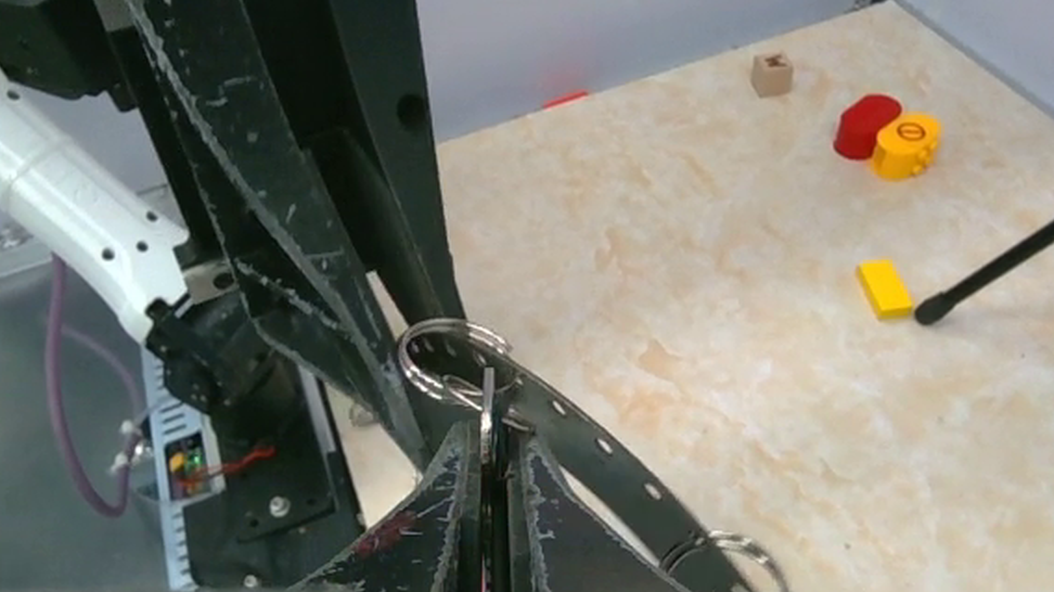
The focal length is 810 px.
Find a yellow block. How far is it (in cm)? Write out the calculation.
Pixel: (878, 275)
Endpoints: (871, 262), (897, 316)
Apparent size = sqrt((897 - 871)**2 + (316 - 262)**2) = 60 px
Actual size ~ 4.9 cm
Distance = focal length * actual size / apparent size = 810 * 4.9 / 60 = 66.2 cm
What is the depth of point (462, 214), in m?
0.728
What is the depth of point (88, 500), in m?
0.548
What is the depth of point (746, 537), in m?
0.513
